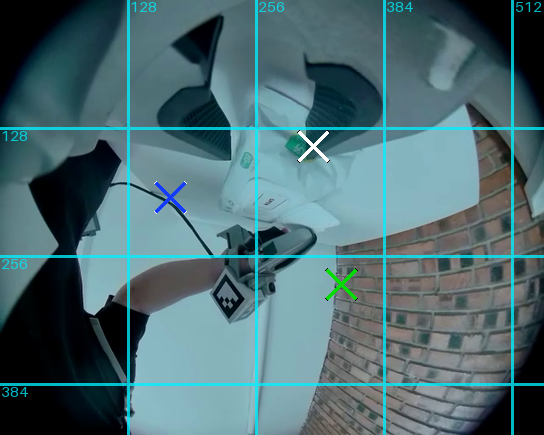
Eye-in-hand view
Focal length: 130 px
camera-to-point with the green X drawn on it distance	584 mm.
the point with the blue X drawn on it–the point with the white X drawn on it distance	409 mm.
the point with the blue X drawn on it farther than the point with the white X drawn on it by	249 mm.
